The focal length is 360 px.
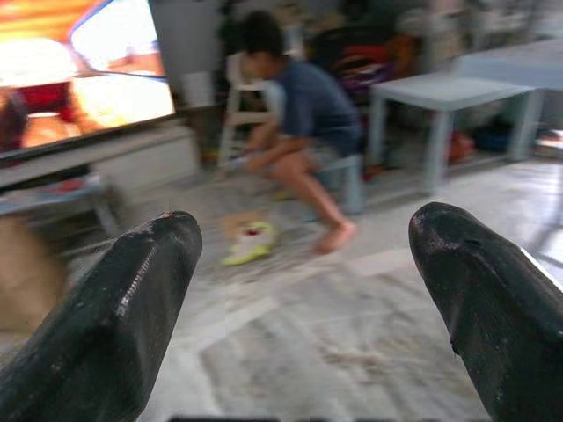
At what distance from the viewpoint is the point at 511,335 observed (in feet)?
0.206

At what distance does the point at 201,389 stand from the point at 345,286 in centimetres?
55.8

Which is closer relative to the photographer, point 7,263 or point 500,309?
point 500,309

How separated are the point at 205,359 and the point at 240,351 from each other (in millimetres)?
102

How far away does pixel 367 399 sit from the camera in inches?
35.05

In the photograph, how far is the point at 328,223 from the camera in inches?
56.13

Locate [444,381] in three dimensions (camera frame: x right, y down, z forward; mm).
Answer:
(412, 439, 915)

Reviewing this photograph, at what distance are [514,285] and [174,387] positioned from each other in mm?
1064

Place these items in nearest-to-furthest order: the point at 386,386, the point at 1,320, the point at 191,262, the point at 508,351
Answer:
the point at 508,351, the point at 191,262, the point at 386,386, the point at 1,320

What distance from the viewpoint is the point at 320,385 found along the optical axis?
0.930m

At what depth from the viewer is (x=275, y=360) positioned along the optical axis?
1.003 metres

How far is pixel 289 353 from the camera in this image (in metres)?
1.018

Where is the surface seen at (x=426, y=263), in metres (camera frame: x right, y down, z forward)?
(0.035, 0.013, 0.089)

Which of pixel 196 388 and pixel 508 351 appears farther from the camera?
pixel 196 388

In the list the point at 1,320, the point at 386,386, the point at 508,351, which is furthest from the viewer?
the point at 1,320

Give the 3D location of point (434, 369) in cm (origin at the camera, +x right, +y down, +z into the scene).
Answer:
(39.6, 42.1, 94.2)

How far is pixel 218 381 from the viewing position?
0.960 m

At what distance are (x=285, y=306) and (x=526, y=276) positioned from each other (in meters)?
1.152

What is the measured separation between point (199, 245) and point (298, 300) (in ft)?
3.719

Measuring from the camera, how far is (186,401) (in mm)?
924

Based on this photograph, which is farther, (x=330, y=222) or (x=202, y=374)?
(x=330, y=222)

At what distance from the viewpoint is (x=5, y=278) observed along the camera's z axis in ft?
3.466

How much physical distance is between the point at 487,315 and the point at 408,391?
979 mm
